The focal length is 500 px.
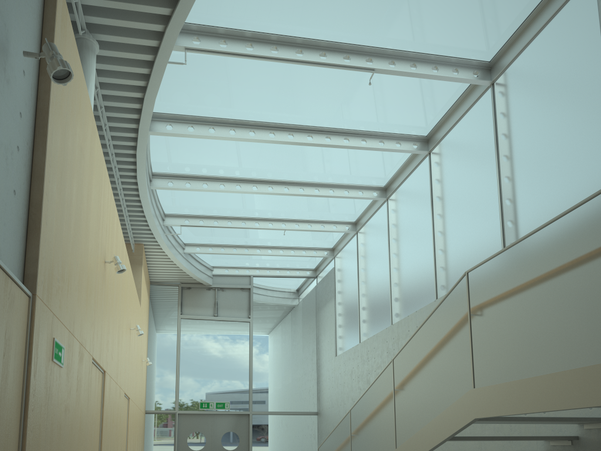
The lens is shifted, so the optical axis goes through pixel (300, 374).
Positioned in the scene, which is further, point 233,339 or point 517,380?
point 233,339

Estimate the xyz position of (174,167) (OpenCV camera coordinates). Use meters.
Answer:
(-2.18, -3.57, 8.61)

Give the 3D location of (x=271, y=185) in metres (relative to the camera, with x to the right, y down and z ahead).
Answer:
(-0.54, -3.53, 9.32)

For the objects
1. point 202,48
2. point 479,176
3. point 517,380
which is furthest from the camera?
point 479,176

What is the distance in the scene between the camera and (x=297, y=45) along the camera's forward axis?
19.5ft

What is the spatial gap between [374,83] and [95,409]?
5.56 meters

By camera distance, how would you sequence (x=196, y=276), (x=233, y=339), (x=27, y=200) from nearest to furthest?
(x=27, y=200)
(x=196, y=276)
(x=233, y=339)

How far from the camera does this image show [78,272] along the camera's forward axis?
396cm

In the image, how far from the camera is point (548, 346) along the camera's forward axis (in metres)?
3.29

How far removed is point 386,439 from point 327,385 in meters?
7.57

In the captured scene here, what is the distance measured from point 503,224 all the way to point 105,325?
4.97 meters

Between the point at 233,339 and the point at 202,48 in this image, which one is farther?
the point at 233,339

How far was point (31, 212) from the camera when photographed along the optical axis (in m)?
2.86

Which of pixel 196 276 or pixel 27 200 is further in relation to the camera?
pixel 196 276

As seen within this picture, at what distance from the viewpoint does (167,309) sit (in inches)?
536

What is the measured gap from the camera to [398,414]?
549 centimetres

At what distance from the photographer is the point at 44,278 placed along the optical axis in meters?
2.96

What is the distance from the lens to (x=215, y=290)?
1407 centimetres

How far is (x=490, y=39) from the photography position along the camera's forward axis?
241 inches

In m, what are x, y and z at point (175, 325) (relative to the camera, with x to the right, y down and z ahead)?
(-3.41, -1.34, 13.62)

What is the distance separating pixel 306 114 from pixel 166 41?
2.70 meters

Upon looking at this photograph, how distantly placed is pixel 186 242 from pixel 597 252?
34.6ft

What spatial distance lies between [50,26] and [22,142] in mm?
923
